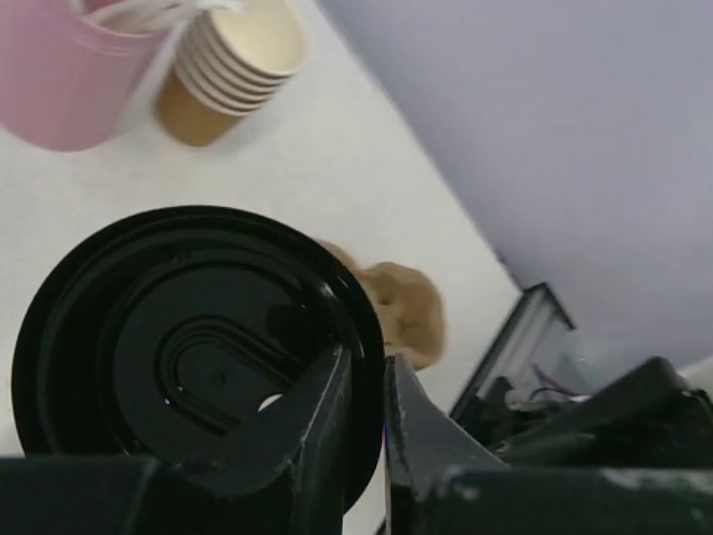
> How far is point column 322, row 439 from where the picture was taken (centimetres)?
9 cm
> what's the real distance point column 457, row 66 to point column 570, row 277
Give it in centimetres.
35 cm
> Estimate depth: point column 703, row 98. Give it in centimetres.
63 cm
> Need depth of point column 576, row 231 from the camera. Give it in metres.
0.80 m
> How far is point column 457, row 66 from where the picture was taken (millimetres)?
770 mm
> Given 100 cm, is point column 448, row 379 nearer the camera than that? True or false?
true
